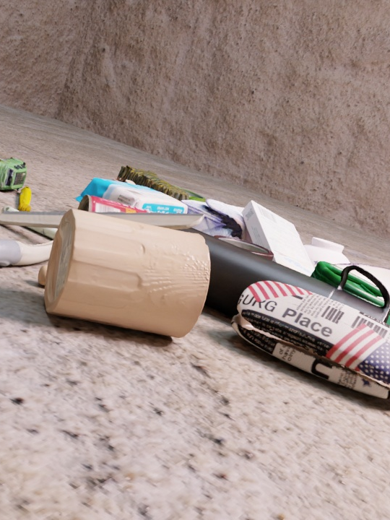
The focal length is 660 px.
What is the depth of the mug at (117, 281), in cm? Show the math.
Edge pixels: (49, 258), (208, 289)
Physical size ≈ 12.8 cm
Size in pixels = sqrt((208 - 49)^2 + (289 - 258)^2) = 162 px
Depth = focal length * physical size / size in pixels = 660 * 12.8 / 162 = 52.1 cm
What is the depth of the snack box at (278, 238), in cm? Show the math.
Edge pixels: (243, 209), (314, 268)
Physical size ≈ 12.5 cm
Size in pixels = sqrt((314 - 243)^2 + (268 - 209)^2) = 92 px
Depth = focal length * physical size / size in pixels = 660 * 12.5 / 92 = 89.7 cm
